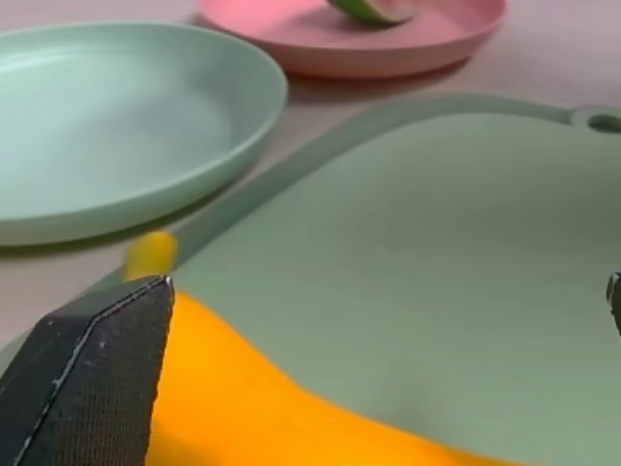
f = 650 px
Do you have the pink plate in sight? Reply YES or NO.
YES
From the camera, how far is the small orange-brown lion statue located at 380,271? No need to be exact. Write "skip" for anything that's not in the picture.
skip
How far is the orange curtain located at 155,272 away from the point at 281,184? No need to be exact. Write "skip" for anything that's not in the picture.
skip
